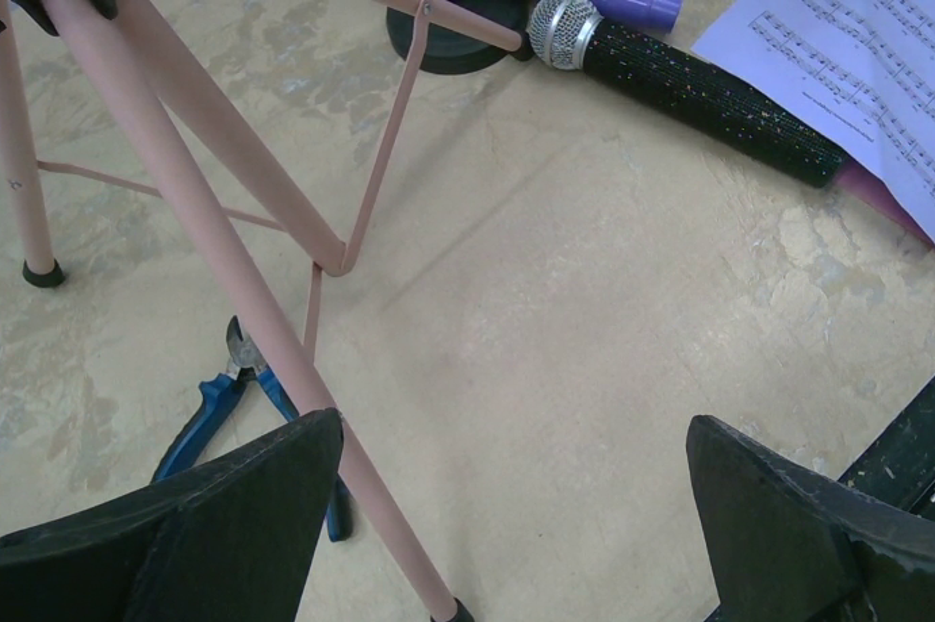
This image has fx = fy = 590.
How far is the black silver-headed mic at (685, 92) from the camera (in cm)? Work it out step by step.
Actual size ≈ 3.8 cm
Opposite edges: (674, 116), (701, 62)
Size in the image = √((701 − 674)² + (116 − 62)²) = 60 px
Distance = focal length × actual size ÷ size in the image = 590 × 3.8 ÷ 60 = 37.4 cm
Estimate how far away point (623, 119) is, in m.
0.418
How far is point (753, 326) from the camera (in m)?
0.361
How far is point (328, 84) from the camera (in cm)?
44.5
